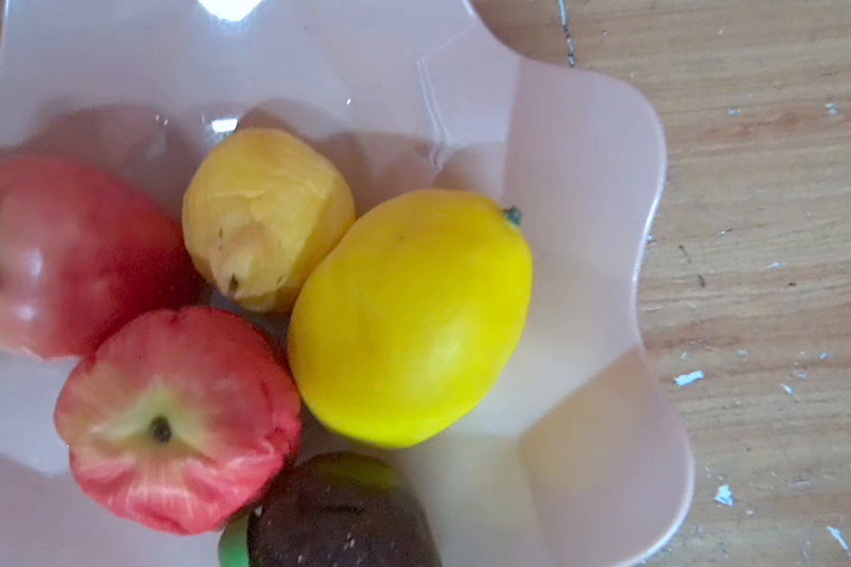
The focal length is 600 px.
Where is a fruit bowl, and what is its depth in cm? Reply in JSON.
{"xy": [326, 34], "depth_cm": 19.3}
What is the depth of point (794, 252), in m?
0.228
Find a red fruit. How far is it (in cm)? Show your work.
Pixel: (176, 411)
Opposite edges: (85, 492), (274, 349)
Size in pixels = √((274 - 85)² + (492 - 349)²) = 237 px
Real size ≈ 6.4 cm
Distance from the camera = focal length · real size / size in pixels = 600 · 6.4 / 237 = 16.2 cm
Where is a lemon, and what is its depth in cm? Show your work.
Pixel: (409, 313)
Opposite edges: (343, 434), (478, 195)
Size in pixels = √((478 - 343)² + (434 - 195)²) = 274 px
Real size ≈ 7.5 cm
Distance from the camera = focal length · real size / size in pixels = 600 · 7.5 / 274 = 16.4 cm
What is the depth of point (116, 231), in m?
0.178
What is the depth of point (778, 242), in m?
0.228
